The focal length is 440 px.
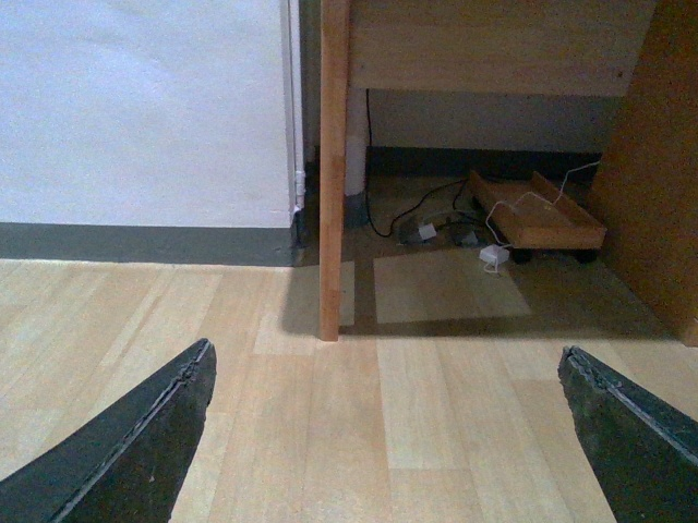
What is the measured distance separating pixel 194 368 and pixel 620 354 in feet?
3.27

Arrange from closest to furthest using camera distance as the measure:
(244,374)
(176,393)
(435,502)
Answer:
(176,393), (435,502), (244,374)

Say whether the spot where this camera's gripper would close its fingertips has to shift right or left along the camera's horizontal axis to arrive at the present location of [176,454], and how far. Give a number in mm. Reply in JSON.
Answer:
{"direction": "left", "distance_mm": 42}

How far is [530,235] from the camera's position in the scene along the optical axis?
3.716ft

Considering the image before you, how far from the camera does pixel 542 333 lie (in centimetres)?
93.4

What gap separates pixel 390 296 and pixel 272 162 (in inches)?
16.36

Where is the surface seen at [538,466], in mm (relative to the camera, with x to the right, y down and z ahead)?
(286, 301, 652)

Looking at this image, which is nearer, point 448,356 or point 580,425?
point 580,425

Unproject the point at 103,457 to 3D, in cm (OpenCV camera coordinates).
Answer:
(-3.7, 2.8, 6.4)

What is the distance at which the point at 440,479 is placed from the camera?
63.3 cm

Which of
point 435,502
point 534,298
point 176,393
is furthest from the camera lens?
point 534,298

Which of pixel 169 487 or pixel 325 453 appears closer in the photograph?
pixel 169 487

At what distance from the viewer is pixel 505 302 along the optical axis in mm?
1030

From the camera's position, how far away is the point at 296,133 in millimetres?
989

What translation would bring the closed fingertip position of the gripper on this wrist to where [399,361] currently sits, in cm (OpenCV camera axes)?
(9.1, 16.1, 74.6)

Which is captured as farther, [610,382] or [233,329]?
[233,329]

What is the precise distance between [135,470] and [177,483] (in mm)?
16

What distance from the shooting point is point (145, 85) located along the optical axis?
2.948ft

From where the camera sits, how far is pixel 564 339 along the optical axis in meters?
0.92

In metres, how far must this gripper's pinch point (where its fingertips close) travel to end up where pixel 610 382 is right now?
0.05

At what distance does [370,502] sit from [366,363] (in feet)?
0.92

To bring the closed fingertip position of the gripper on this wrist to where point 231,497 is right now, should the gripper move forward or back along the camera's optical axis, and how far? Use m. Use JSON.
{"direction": "forward", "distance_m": 0.501}

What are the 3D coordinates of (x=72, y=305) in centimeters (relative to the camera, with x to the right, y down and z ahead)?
(-61.4, 8.4, 96.0)

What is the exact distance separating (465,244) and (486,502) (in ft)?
2.59

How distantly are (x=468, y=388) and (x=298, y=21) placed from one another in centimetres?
78.5

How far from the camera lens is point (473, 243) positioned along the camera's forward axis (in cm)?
127.5

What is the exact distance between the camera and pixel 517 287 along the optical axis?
1.09 meters
